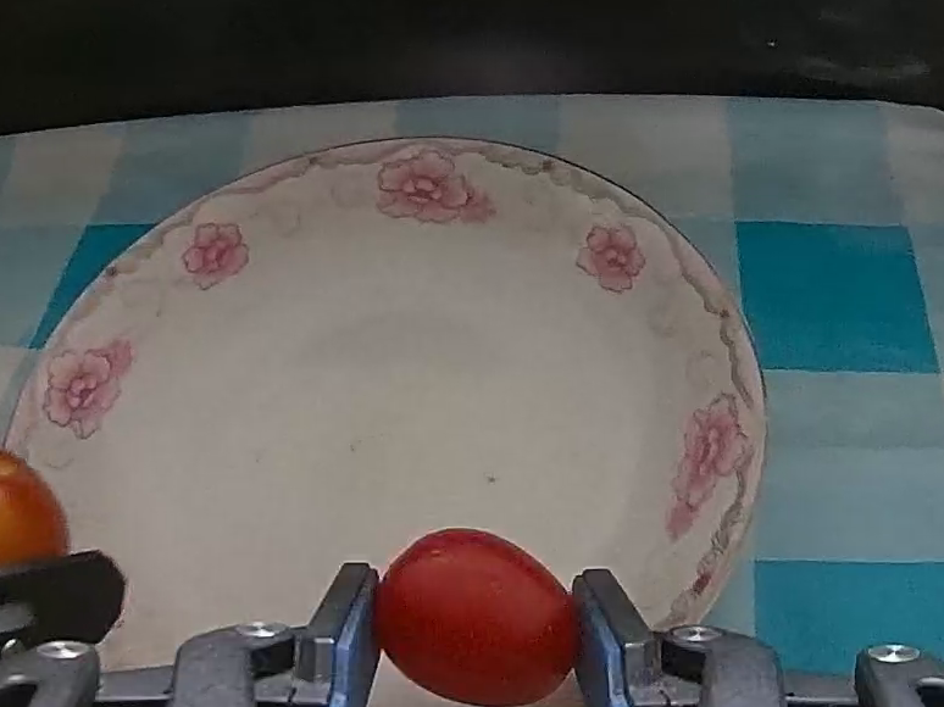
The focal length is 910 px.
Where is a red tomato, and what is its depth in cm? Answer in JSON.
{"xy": [476, 618], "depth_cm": 13.0}
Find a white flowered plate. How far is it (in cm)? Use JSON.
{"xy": [367, 349], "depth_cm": 24.6}
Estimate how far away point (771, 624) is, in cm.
19.2
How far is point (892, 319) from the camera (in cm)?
23.9
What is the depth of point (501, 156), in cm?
25.0
